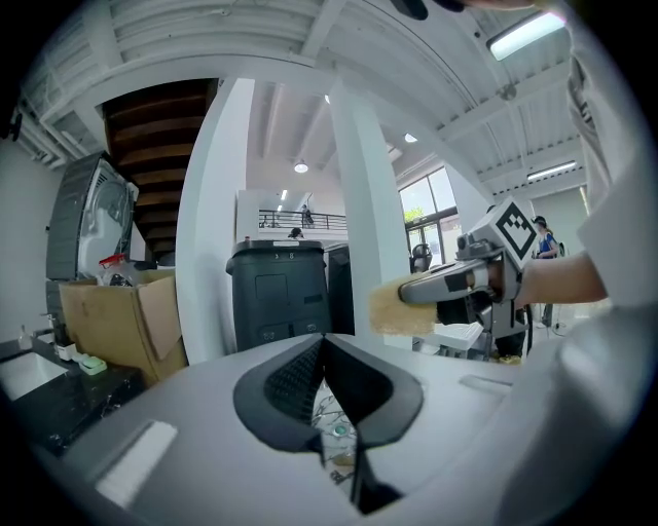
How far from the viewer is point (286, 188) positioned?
5.560m

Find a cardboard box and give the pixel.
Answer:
[118, 321]

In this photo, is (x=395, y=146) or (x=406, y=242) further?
(x=395, y=146)

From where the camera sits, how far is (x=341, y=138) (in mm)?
857

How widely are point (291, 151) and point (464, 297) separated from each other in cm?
642.3

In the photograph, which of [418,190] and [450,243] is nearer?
[450,243]

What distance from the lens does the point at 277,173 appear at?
5326 mm

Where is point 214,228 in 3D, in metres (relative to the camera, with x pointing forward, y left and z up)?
(0.847, 0.705, 0.204)

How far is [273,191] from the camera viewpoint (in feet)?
17.893

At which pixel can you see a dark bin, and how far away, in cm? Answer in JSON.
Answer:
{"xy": [288, 293], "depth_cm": 78.8}

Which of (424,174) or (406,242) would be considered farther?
(424,174)

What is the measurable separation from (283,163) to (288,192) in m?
1.164

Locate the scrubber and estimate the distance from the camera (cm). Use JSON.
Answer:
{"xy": [391, 308], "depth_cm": 18.2}

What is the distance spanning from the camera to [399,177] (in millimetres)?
5539

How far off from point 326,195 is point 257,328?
6206 mm

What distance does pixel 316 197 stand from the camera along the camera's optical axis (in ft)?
19.717

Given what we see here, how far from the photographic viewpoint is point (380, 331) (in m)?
0.184

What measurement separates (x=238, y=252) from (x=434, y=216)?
667.4 centimetres

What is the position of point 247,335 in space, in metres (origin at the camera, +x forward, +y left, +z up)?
(0.695, 0.400, -0.381)

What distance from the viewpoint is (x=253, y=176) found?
506.7cm
